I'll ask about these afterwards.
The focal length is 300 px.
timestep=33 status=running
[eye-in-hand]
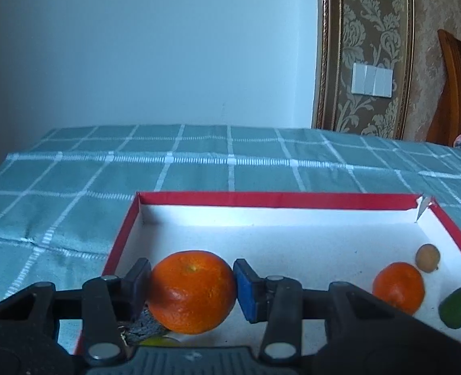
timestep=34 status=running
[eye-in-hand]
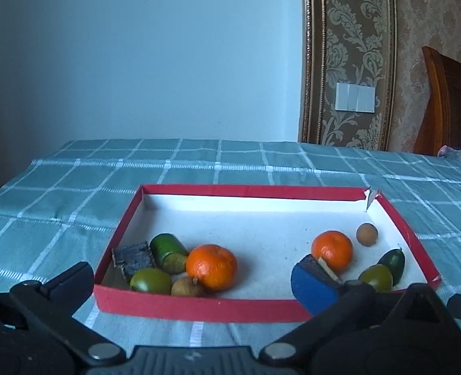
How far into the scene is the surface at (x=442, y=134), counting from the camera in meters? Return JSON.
{"result_m": 0.980}
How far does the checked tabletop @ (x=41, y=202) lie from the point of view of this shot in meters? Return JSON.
{"result_m": 0.382}
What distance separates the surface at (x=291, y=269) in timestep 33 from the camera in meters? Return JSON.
{"result_m": 0.240}
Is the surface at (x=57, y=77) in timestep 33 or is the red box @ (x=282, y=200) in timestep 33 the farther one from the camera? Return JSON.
{"result": "surface at (x=57, y=77) in timestep 33"}
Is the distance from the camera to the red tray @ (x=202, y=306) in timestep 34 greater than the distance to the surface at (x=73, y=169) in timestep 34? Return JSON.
{"result": false}
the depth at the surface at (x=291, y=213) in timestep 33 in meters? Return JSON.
{"result_m": 0.289}
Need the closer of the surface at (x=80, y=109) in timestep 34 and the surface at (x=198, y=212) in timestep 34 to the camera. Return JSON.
{"result": "surface at (x=198, y=212) in timestep 34"}
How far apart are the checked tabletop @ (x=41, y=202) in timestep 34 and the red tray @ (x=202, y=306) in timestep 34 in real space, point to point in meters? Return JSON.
{"result_m": 0.318}
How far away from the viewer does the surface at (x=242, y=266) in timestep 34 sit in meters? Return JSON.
{"result_m": 0.291}
